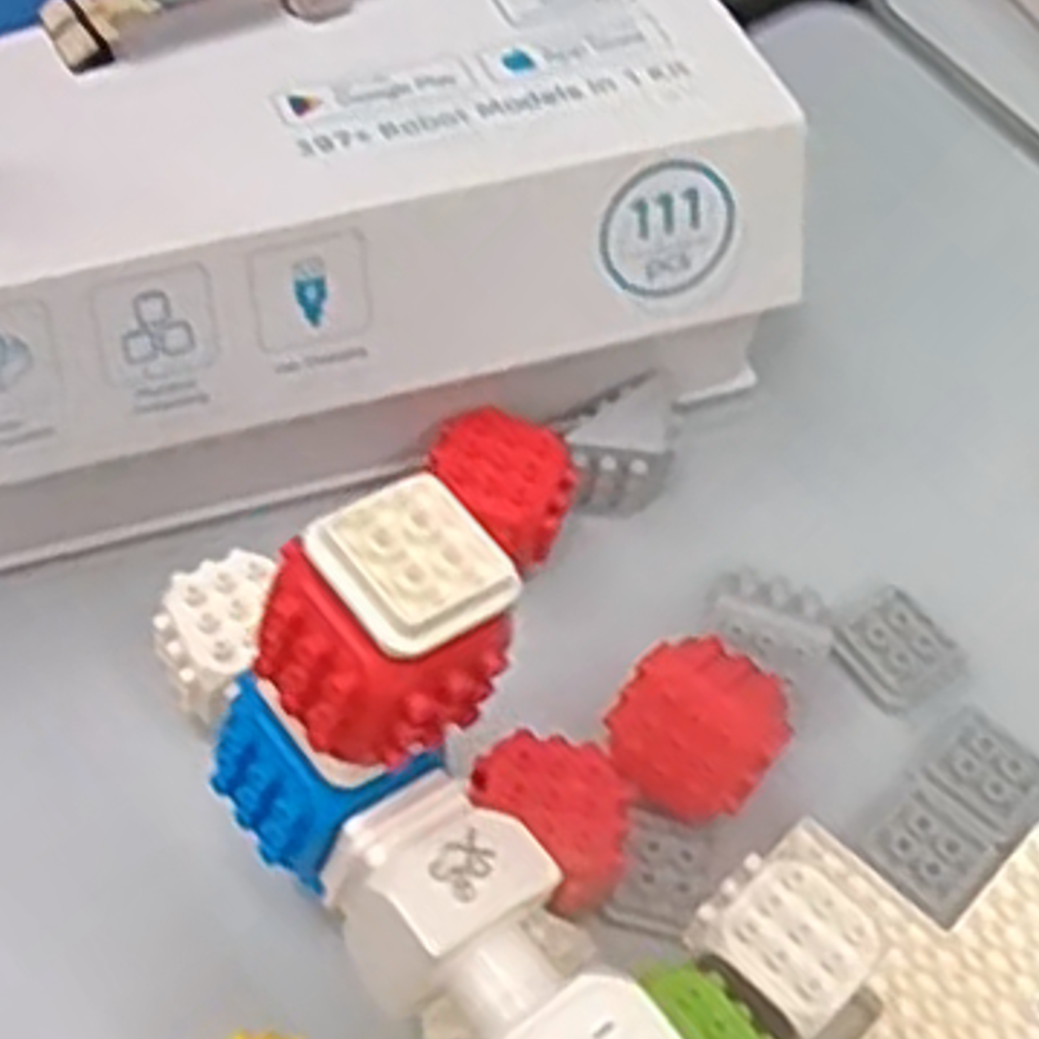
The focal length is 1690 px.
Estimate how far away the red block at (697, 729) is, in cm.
40.5
